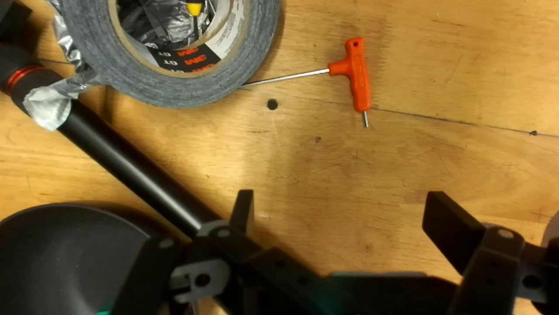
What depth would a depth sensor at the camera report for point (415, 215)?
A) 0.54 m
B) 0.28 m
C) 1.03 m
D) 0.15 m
B
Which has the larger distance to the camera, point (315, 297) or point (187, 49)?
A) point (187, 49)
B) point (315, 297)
A
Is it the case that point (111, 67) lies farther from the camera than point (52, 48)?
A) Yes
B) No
B
